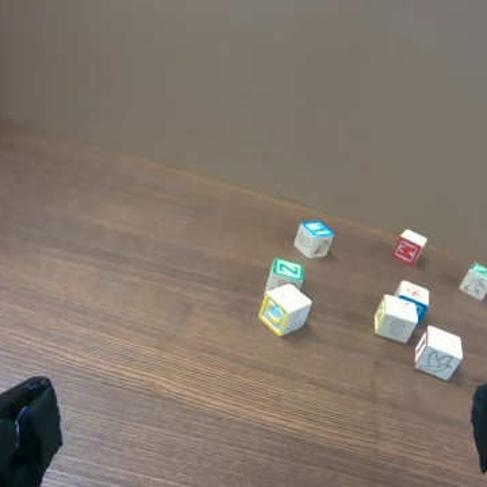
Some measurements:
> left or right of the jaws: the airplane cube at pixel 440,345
right
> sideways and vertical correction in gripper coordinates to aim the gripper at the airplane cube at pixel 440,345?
right by 5.6 inches and down by 6.7 inches
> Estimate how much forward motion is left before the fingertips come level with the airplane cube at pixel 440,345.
roughly 9.0 inches
